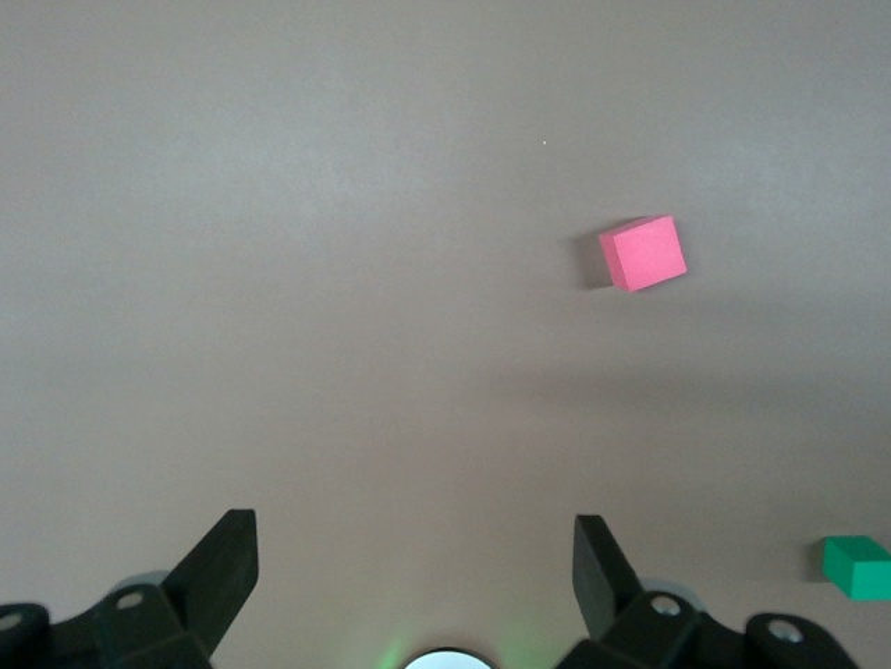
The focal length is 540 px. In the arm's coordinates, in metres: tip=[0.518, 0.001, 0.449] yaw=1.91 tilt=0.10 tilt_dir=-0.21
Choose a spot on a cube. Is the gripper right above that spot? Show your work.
Cube: at (645, 257)
Where the gripper would land: (461, 327)
Gap right in the picture ≈ 0.183 m
Gap up in the picture ≈ 0.077 m
Picture right, in the arm's axes = (cos(yaw), sin(yaw)) = (cos(1.91), sin(1.91)) = (-0.333, 0.943)
Picture up, in the arm's axes = (-sin(yaw), cos(yaw)) = (-0.943, -0.333)
Move = gap right × picture right + gap up × picture up = 0.183 × (-0.333, 0.943) + 0.077 × (-0.943, -0.333) = (-0.134, 0.147) m
Goal = tip + move = (0.518, 0.001) + (-0.134, 0.147) = (0.384, 0.148) m
Length of the move = √((-0.134)² + 0.147²) = 0.199 m
Lined up (within 0.02 m)? 0.199 ≥ 0.02, so no
